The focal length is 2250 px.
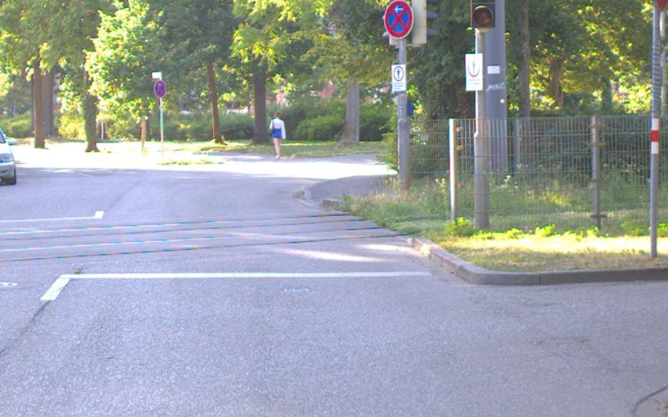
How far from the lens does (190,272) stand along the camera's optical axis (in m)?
21.4

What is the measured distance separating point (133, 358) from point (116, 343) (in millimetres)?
828

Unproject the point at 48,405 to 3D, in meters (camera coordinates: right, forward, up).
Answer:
(-1.54, 12.17, -1.06)

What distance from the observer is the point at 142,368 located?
1384 centimetres

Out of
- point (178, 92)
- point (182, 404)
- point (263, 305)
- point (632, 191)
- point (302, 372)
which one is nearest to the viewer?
point (182, 404)

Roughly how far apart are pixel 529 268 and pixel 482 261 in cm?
138

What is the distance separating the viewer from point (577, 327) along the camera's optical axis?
15915 mm

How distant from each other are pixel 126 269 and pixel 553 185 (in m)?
15.4

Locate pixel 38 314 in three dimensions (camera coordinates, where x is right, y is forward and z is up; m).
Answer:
(-2.24, 17.04, -0.80)

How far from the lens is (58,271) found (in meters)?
21.5

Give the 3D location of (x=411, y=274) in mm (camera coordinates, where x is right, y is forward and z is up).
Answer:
(720, 20933, -603)

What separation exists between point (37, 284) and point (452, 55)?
22.5 metres

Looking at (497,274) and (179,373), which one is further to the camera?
(497,274)

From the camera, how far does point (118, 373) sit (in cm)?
1348

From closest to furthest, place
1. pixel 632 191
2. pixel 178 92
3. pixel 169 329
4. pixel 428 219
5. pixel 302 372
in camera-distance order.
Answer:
pixel 302 372
pixel 169 329
pixel 428 219
pixel 632 191
pixel 178 92

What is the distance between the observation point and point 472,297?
18298 mm

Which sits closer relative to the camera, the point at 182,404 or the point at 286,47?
the point at 182,404

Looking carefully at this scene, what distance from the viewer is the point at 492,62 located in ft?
135

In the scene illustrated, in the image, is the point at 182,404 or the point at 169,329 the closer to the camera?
the point at 182,404

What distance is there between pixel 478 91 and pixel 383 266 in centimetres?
1990

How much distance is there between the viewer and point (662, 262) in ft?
63.9

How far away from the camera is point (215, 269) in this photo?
21732 millimetres

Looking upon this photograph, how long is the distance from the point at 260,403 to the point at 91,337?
11.3 ft
